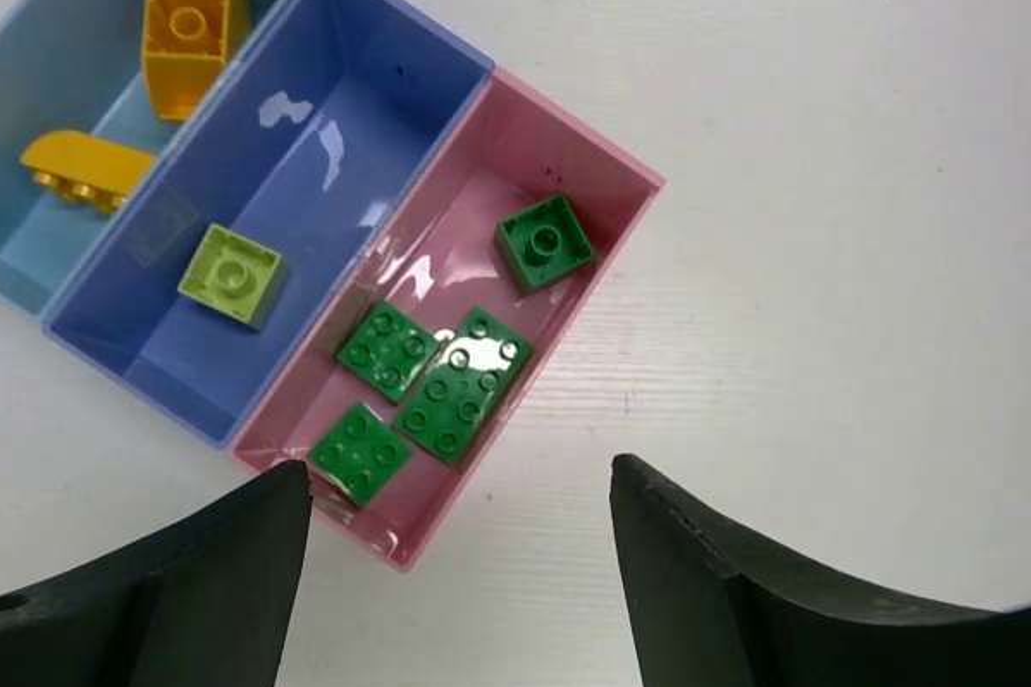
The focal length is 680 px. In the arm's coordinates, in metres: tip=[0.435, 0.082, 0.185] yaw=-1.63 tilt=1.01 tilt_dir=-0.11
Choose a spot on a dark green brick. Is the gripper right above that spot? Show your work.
Dark green brick: pixel (360, 455)
Where the gripper would land: (447, 474)
Offset right in the image: about -0.035 m
Offset up in the image: about 0.008 m
Image right, in the arm's axes = (cos(yaw), sin(yaw)) = (cos(-1.63), sin(-1.63)) = (-0.059, -0.998)
Image up, in the arm's axes = (-sin(yaw), cos(yaw)) = (0.998, -0.059)
Move = offset right * image right + offset up * image up = -0.035 * (-0.059, -0.998) + 0.008 * (0.998, -0.059) = (0.010, 0.034) m
Target = tip + move = (0.435, 0.082) + (0.010, 0.034) = (0.445, 0.116) m
Length of the move = sqrt(0.010^2 + 0.034^2) = 0.035 m
Lined up (within 0.02 m)? 0.035 >= 0.02, so no
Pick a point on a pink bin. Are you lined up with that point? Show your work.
Pink bin: pixel (517, 154)
Where the gripper would land: (447, 474)
Offset right in the image: about 0.029 m
Offset up in the image: about 0.132 m
Image right, in the arm's axes = (cos(yaw), sin(yaw)) = (cos(-1.63), sin(-1.63)) = (-0.059, -0.998)
Image up, in the arm's axes = (-sin(yaw), cos(yaw)) = (0.998, -0.059)
Move = offset right * image right + offset up * image up = 0.029 * (-0.059, -0.998) + 0.132 * (0.998, -0.059) = (0.130, -0.037) m
Target = tip + move = (0.435, 0.082) + (0.130, -0.037) = (0.565, 0.045) m
Length of the move = sqrt(0.130^2 + (-0.037)^2) = 0.135 m
Lined up (within 0.02 m)? 0.135 >= 0.02, so no
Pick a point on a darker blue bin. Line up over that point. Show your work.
Darker blue bin: pixel (348, 90)
Where the gripper would land: (447, 474)
Offset right in the image: about -0.044 m
Offset up in the image: about 0.175 m
Image right, in the arm's axes = (cos(yaw), sin(yaw)) = (cos(-1.63), sin(-1.63)) = (-0.059, -0.998)
Image up, in the arm's axes = (-sin(yaw), cos(yaw)) = (0.998, -0.059)
Move = offset right * image right + offset up * image up = -0.044 * (-0.059, -0.998) + 0.175 * (0.998, -0.059) = (0.177, 0.034) m
Target = tip + move = (0.435, 0.082) + (0.177, 0.034) = (0.612, 0.116) m
Length of the move = sqrt(0.177^2 + 0.034^2) = 0.180 m
Lined up before moving (within 0.02 m)? 0.180 >= 0.02, so no
